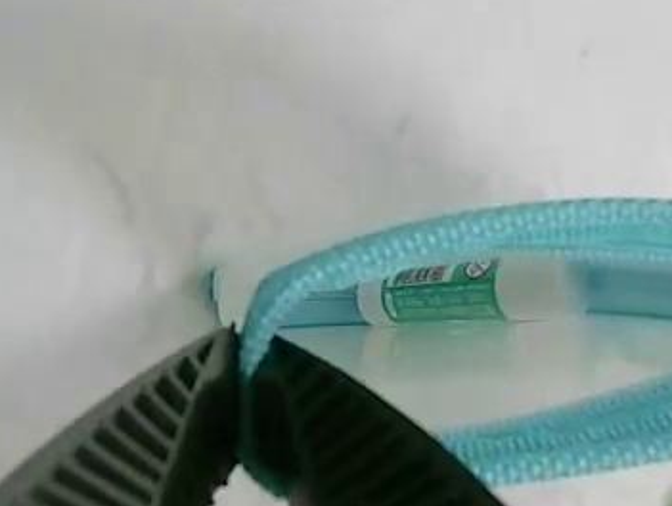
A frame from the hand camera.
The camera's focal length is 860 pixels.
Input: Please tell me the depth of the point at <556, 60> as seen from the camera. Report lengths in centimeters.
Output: Close to 31.6 cm.
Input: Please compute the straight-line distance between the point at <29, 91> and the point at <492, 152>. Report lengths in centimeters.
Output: Around 16.5 cm.
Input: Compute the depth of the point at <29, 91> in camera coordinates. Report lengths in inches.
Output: About 11.6 in from the camera.
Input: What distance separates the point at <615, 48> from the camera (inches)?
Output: 12.5 in, roughly.
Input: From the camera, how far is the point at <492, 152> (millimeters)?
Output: Depth: 311 mm.
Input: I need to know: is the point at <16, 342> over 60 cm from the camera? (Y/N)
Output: N
